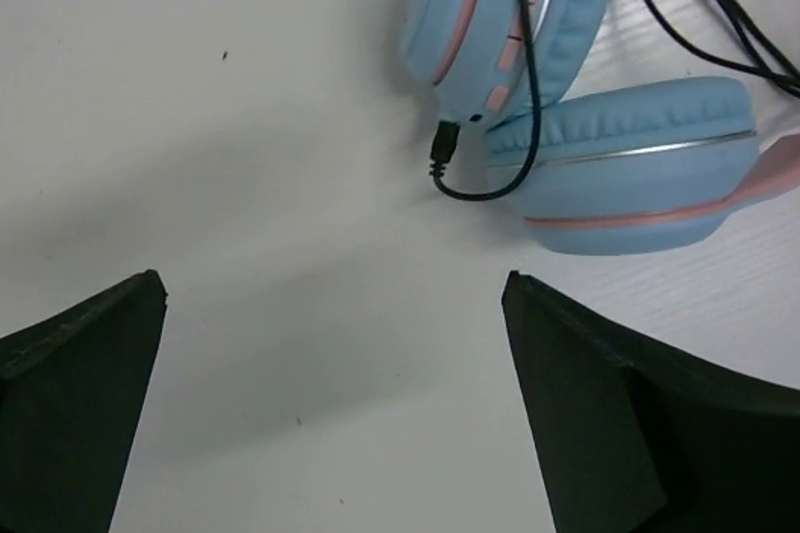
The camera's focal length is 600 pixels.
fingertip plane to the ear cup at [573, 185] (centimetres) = 4.5
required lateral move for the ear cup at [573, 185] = right
